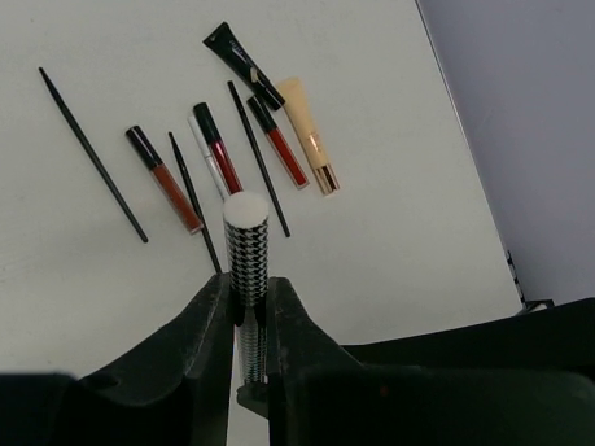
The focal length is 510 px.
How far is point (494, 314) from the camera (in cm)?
65.8
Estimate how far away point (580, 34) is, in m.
0.605
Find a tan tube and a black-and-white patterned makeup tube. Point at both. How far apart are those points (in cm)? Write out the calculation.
Tan tube: at (292, 90), depth ≈ 52.4 cm
Black-and-white patterned makeup tube: at (245, 208), depth ≈ 10.9 cm
Gap across the image ≈ 14.1 cm
Depth gap = 52.4 - 10.9 = 41.5 cm
Distance = √(gap across the image² + depth gap²) = √(14.1² + 41.5²) = 43.8 cm
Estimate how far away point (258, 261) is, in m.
0.118
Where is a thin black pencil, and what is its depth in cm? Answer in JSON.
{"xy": [52, 90], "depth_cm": 39.7}
